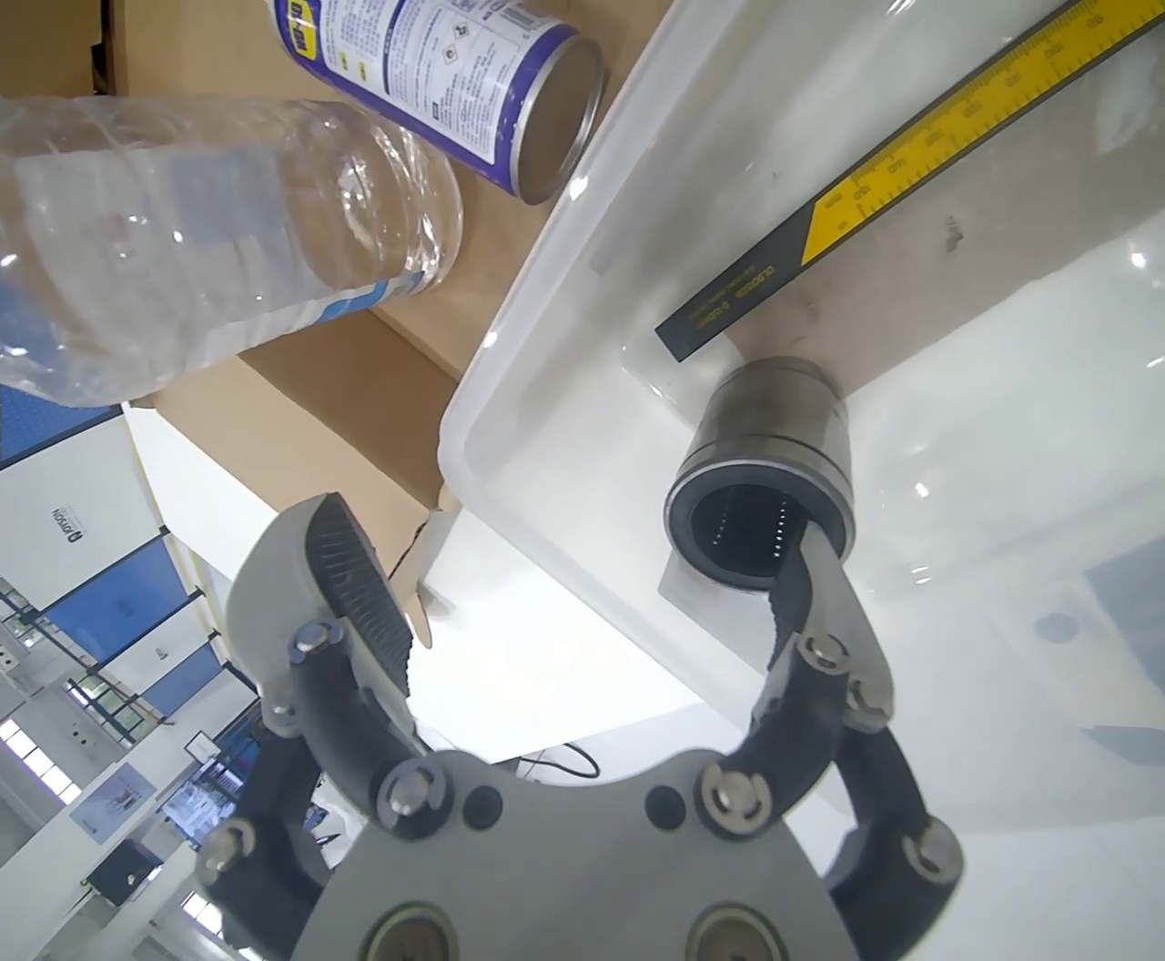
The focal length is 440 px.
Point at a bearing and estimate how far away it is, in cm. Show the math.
Pixel: (761, 456)
Endpoints: (673, 482), (850, 468)
Apparent size = √((850 - 673)² + (482 - 468)²) = 178 px
Actual size ≈ 4.8 cm
Distance from the camera = focal length × actual size / apparent size = 440 × 4.8 / 178 = 11.9 cm
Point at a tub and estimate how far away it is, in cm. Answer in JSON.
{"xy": [548, 275], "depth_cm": 7.8}
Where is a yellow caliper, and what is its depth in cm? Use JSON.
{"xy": [909, 175], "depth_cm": 10.9}
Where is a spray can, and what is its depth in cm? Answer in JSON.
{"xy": [435, 82], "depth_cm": 10.8}
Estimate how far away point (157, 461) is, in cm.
48.0
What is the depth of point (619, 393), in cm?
19.1
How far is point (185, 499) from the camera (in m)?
0.51
